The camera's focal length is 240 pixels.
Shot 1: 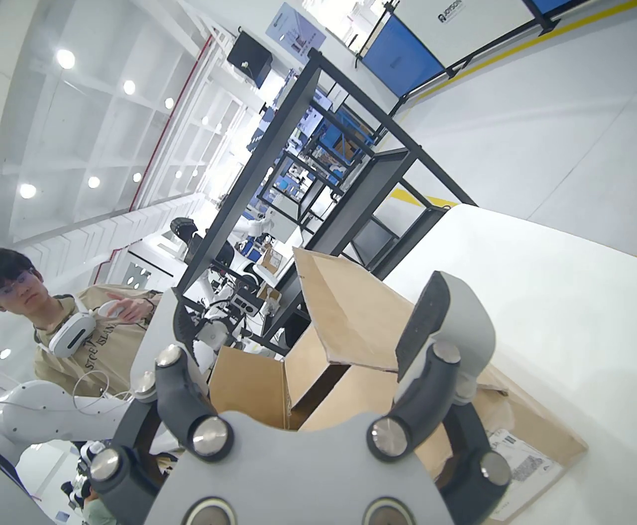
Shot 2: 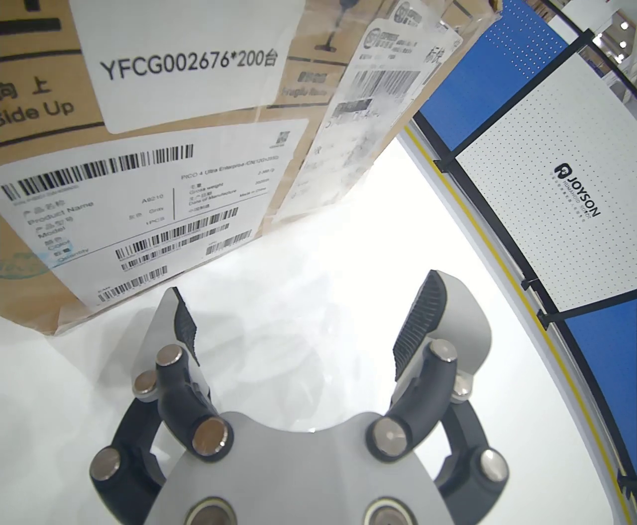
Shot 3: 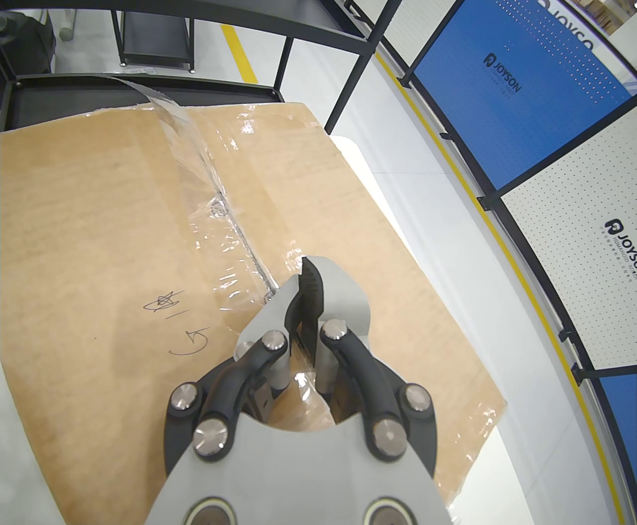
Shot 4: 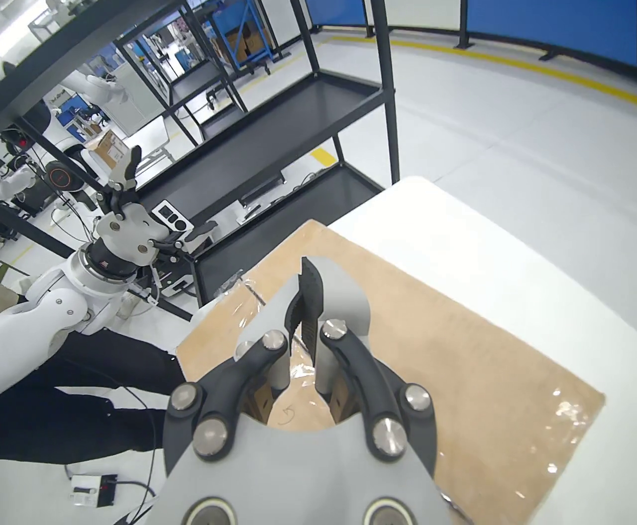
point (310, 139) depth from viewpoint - 51 cm
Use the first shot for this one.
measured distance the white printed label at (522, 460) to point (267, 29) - 404 cm
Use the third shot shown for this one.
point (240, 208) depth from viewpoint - 16 cm
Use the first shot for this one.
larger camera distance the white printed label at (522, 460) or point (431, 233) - Point (431, 233)
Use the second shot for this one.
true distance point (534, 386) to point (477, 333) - 29 cm
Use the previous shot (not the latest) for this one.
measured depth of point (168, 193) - 14 cm
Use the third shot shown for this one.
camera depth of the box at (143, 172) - 14 cm
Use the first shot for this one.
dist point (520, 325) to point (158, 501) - 39 cm
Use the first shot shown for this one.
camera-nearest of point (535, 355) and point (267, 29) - Point (535, 355)
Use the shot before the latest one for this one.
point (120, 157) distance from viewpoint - 14 cm
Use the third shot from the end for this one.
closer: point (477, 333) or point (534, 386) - Point (477, 333)
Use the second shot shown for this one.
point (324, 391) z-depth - 16 cm
